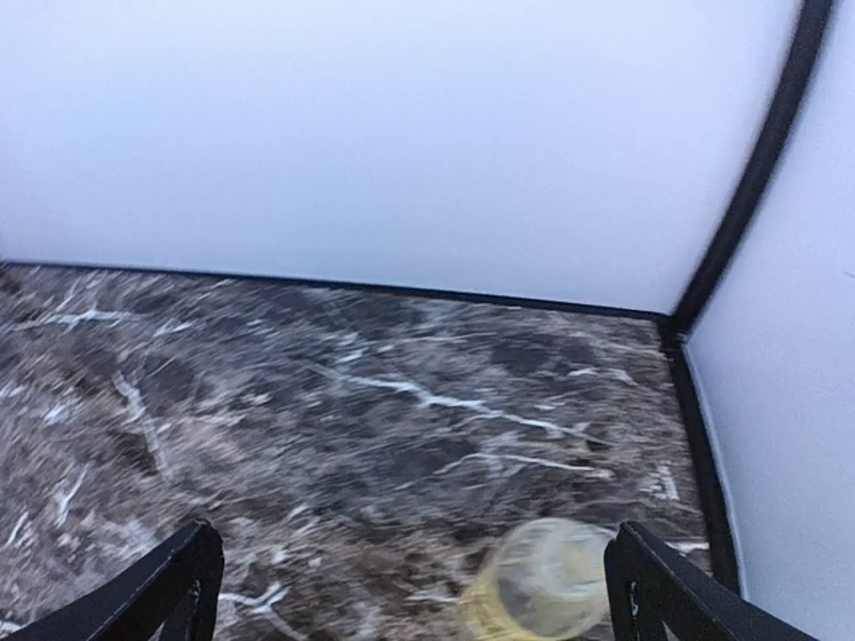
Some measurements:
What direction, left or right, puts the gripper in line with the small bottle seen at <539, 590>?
right

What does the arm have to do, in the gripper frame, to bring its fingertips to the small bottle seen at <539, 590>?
Right 55 mm / down 98 mm / forward 45 mm

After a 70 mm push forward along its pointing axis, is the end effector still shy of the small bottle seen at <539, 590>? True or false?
False

